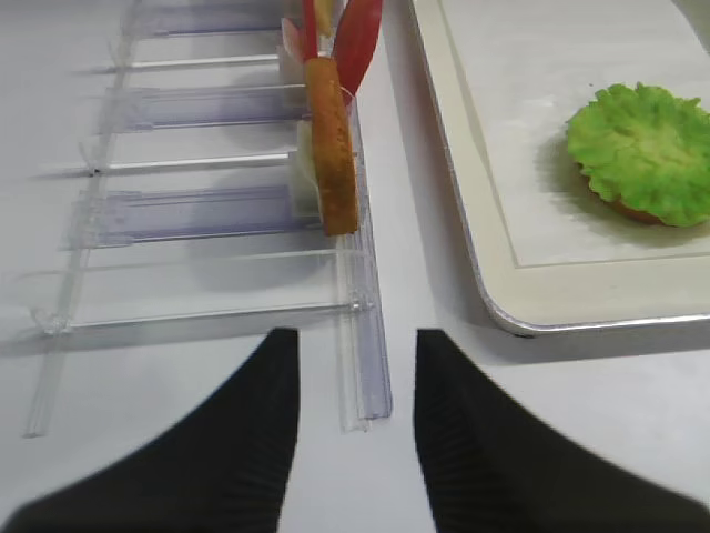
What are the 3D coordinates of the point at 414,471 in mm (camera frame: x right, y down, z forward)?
(28, 110, 262)

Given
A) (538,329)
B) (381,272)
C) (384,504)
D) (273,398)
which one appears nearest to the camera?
(273,398)

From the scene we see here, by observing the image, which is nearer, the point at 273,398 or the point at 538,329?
the point at 273,398

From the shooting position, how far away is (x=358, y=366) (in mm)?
292

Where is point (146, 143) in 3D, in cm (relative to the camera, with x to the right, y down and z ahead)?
(-14.7, -6.8, 38.5)

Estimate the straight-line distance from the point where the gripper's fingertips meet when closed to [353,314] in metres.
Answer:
0.189

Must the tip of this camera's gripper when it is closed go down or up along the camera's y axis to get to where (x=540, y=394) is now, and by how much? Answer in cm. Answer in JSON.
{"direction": "down", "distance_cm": 5.2}

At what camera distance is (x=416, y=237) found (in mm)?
340

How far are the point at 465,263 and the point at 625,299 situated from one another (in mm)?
91

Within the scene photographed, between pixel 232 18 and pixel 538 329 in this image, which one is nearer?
pixel 538 329

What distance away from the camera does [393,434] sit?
0.272 meters

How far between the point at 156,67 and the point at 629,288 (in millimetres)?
373

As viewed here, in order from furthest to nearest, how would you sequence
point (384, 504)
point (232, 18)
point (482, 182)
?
point (232, 18) → point (482, 182) → point (384, 504)

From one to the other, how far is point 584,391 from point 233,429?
9.99 inches

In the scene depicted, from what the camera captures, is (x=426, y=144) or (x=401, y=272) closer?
(x=401, y=272)

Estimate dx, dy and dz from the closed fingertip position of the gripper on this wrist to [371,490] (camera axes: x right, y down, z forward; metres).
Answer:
(0.006, 0.089, 0.136)

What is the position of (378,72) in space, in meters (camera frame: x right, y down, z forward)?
(0.018, -0.133, 0.429)

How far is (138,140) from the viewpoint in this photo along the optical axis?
0.387 metres

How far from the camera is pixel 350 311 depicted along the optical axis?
311 millimetres

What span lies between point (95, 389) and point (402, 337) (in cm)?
16.3

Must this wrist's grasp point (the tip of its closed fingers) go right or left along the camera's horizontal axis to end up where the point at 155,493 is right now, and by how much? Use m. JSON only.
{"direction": "left", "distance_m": 0.023}

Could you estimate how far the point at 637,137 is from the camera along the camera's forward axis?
358 mm

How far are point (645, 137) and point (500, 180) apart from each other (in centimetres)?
9.7

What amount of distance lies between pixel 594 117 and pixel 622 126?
20mm

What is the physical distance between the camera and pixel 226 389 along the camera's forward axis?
89 millimetres

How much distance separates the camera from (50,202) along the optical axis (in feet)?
1.164

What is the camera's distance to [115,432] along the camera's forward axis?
0.272 metres
